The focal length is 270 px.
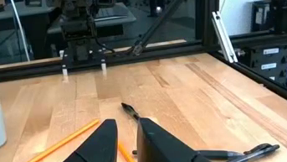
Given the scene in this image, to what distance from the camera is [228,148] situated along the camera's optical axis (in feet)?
1.284

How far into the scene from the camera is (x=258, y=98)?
528 mm

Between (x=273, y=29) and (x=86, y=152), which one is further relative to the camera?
(x=273, y=29)

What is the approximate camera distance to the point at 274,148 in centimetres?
37.5

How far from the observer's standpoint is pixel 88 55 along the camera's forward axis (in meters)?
0.737

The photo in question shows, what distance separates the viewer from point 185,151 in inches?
2.98

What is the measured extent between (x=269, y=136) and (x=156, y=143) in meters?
0.382

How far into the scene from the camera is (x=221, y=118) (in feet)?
1.526

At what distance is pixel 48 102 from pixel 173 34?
0.454 m

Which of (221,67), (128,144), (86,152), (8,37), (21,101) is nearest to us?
(86,152)

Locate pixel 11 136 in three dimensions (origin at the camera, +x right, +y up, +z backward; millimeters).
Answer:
(-228, -96, -439)

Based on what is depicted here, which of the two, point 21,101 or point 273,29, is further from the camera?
point 273,29

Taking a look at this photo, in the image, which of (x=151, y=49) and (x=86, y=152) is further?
(x=151, y=49)

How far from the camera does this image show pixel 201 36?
32.11 inches

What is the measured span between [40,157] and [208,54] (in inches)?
22.29

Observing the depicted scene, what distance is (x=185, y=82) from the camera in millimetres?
614

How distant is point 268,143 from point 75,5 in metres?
0.420

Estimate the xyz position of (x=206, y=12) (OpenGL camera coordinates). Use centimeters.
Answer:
(16.4, 18.4, -76.1)

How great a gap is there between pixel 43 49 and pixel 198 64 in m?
0.657

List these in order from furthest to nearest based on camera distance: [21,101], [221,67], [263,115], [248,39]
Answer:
[248,39], [221,67], [21,101], [263,115]

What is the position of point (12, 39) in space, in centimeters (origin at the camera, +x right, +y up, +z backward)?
(-53.3, 17.1, -103.6)

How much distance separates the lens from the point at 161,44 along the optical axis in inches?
33.13

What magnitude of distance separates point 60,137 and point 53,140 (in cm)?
1.1
